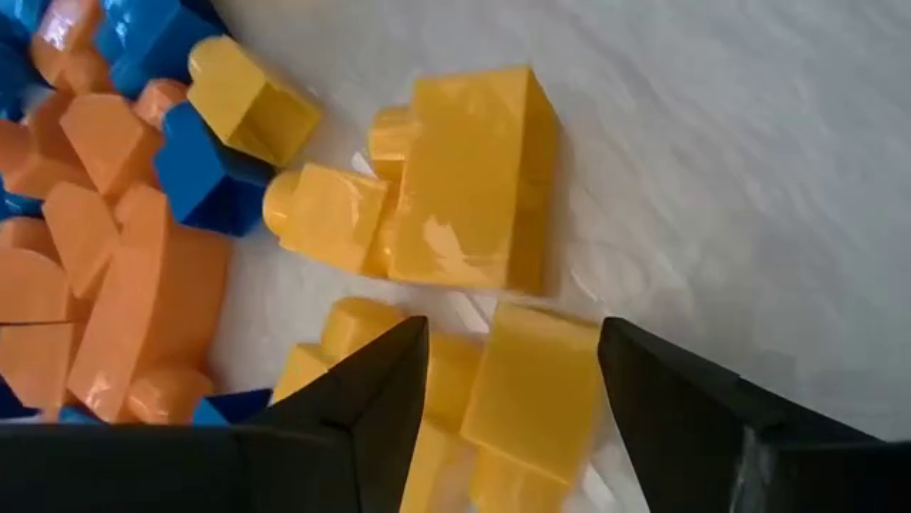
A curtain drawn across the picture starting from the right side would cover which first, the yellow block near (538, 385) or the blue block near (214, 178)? The yellow block.
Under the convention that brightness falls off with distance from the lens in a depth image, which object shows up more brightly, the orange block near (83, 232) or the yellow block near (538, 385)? The yellow block.
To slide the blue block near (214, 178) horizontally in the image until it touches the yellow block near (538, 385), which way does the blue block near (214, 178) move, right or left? Right.
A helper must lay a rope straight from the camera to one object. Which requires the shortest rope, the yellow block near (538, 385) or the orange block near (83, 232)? The yellow block.
